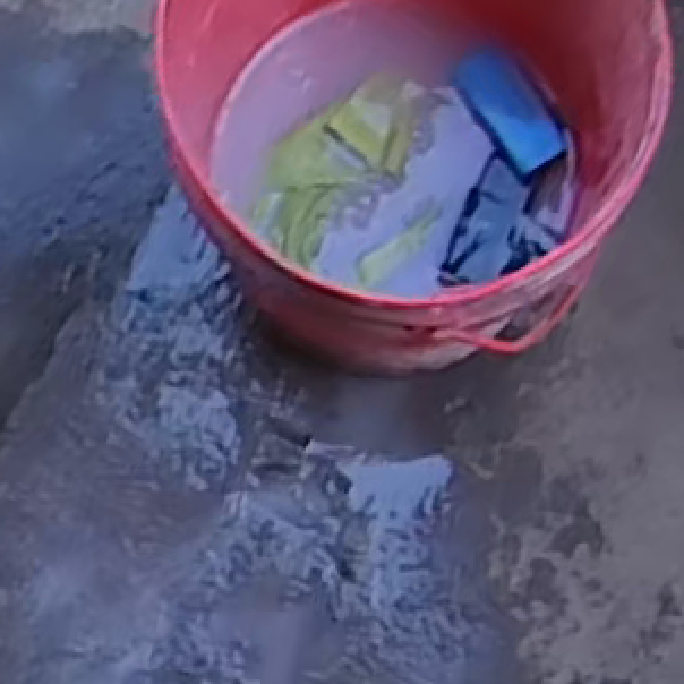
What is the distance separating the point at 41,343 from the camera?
1.27 meters

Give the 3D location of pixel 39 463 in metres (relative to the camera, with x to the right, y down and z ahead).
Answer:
(-0.252, 0.101, 1.170)

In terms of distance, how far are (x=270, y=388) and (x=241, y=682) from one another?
24.6 cm

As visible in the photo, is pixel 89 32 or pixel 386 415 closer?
pixel 386 415

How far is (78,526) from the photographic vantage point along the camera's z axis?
45.73 inches

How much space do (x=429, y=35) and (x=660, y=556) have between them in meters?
0.46

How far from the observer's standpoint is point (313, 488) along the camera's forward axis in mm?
1170

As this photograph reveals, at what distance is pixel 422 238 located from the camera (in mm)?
1068

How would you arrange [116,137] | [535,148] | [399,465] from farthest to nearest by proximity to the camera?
1. [116,137]
2. [399,465]
3. [535,148]

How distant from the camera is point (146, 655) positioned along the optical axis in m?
1.14

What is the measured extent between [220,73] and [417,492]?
37.4 centimetres

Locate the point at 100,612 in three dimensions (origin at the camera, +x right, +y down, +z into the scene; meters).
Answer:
(-0.199, 0.223, 1.149)

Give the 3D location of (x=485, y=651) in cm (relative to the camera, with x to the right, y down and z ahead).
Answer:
(11.8, 25.5, 113.8)

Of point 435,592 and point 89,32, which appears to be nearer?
point 435,592

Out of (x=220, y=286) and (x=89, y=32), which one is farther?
(x=89, y=32)

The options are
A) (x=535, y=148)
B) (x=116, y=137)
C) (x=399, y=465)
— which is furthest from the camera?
(x=116, y=137)

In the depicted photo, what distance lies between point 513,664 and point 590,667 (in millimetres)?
63

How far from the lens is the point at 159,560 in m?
1.16

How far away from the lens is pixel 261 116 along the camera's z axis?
43.00 inches

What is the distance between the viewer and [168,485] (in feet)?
3.83

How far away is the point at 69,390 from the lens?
3.871 feet

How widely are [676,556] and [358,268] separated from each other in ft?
1.18

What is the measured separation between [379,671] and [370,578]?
77 millimetres
